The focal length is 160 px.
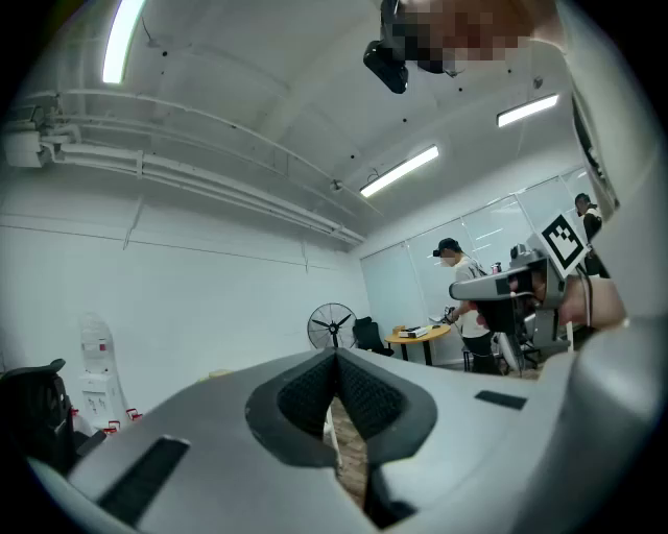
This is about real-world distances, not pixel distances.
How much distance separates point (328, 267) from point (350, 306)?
3.232 feet

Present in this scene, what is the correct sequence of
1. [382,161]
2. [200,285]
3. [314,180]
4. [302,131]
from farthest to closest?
[314,180]
[382,161]
[302,131]
[200,285]

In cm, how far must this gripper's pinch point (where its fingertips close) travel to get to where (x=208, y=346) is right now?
205.4

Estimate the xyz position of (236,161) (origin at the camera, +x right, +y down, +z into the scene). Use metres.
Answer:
(-1.650, -1.817, 2.103)

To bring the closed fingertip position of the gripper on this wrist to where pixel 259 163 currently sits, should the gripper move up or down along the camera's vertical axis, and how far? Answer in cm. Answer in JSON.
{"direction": "up", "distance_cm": 152.5}

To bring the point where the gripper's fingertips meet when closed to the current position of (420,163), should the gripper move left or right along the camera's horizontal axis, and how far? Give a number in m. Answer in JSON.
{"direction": "right", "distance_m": 1.188}

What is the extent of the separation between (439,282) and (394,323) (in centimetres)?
125.2

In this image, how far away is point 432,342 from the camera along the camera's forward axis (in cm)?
247.5

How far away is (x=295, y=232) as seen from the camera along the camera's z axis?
2.944m

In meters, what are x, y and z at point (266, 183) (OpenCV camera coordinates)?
(-1.278, -1.621, 2.636)

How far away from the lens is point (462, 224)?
7.673 ft

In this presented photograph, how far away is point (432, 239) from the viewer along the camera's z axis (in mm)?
2713

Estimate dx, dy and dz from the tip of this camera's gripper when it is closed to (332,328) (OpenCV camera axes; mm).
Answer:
(-37, 886, 2280)

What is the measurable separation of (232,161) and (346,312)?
3.260m

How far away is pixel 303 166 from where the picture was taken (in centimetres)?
268.1

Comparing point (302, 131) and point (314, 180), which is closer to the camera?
point (302, 131)

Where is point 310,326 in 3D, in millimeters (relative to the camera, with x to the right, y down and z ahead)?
(-384, 948, 2444)

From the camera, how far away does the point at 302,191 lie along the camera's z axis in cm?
313.8

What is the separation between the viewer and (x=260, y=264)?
219.4cm

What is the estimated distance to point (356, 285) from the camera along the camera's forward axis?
3593 mm

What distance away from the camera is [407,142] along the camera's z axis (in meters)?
2.235

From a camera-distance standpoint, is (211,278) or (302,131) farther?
(302,131)

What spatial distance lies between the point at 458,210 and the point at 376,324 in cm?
282.6

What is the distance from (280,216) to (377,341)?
2.902 meters

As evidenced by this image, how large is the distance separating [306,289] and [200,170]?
2252mm

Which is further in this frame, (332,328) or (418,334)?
(332,328)

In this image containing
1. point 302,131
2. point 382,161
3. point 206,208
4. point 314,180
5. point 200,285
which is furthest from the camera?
point 314,180
